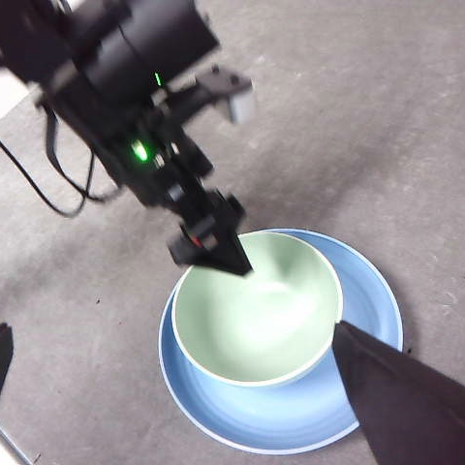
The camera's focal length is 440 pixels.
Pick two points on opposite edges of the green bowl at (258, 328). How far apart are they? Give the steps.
True span: about 13.3 cm
Opposite edges: (188, 358), (333, 266)
Apparent span = sqrt((333 - 188)^2 + (358 - 266)^2) = 172 px
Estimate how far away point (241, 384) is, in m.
0.324
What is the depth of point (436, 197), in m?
0.410
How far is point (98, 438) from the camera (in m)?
0.384
